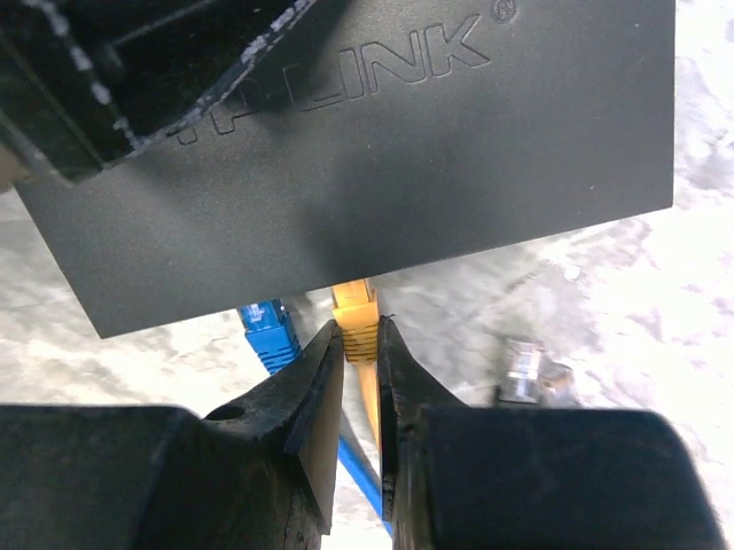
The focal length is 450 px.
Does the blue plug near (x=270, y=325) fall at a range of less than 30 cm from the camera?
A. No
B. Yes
B. Yes
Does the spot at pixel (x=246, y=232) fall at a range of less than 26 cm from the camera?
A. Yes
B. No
A. Yes
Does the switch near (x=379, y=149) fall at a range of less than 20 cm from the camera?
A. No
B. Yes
B. Yes
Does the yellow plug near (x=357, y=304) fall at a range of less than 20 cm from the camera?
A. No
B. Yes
B. Yes
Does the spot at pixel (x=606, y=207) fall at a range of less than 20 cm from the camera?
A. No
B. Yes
B. Yes
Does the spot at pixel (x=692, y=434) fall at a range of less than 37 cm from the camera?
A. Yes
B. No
A. Yes
